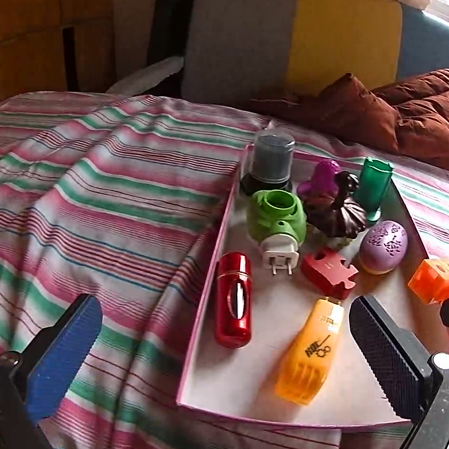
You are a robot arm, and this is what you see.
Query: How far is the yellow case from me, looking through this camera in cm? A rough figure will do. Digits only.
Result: 15
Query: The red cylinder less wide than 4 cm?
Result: yes
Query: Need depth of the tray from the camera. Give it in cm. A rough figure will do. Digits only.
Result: 17
